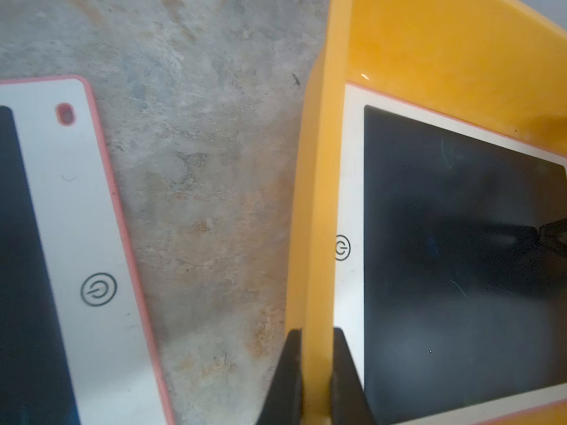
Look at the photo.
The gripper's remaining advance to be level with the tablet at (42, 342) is 0.8 cm.
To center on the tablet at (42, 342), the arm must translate left.
